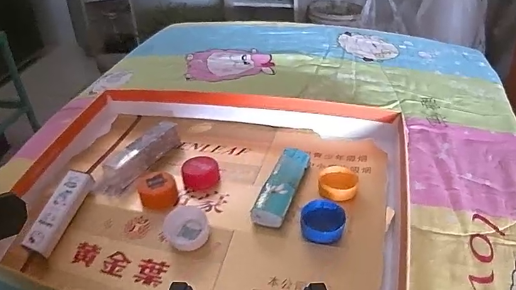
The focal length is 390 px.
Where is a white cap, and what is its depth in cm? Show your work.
Location: (186, 229)
Endpoints: (162, 228), (210, 228)
Size in the image = 210 − 162 = 48 px
Physical size ≈ 3.3 cm
Depth = focal length × physical size / size in the image = 390 × 3.3 / 48 = 26.8 cm
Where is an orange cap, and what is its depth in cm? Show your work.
Location: (158, 190)
Endpoints: (139, 196), (177, 187)
Size in the image = √((177 − 139)² + (196 − 187)²) = 39 px
Physical size ≈ 3.0 cm
Depth = focal length × physical size / size in the image = 390 × 3.0 / 39 = 30.0 cm
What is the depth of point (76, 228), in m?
0.279
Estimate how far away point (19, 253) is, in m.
0.268
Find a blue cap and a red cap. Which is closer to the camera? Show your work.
Blue cap: at (322, 221), depth ≈ 25.9 cm
Red cap: at (201, 172), depth ≈ 29.6 cm
Comparison: 25.9 < 29.6
Answer: blue cap
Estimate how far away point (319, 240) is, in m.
0.251
